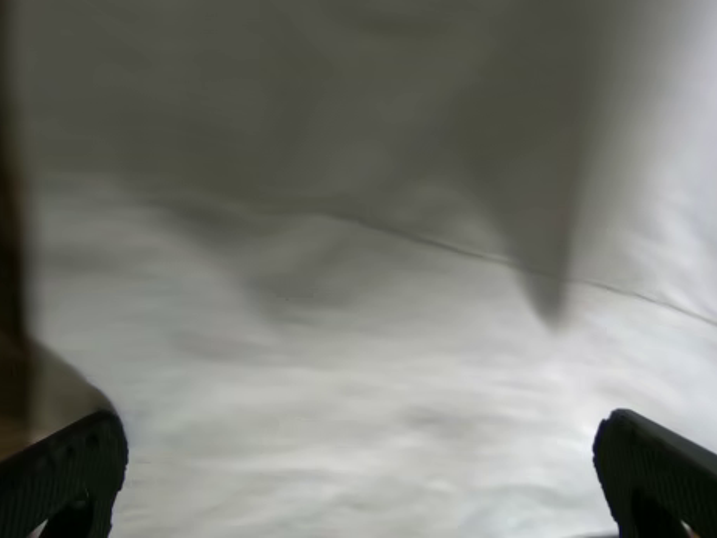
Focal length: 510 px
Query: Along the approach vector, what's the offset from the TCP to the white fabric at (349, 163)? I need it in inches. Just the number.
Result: 0.6
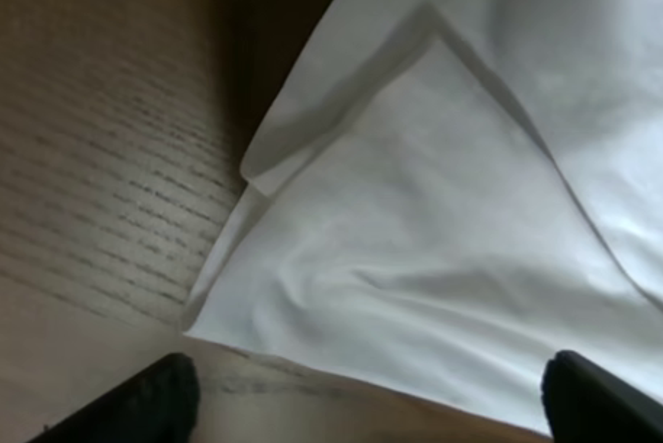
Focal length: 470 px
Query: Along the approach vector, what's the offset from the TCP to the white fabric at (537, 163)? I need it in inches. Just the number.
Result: 3.5
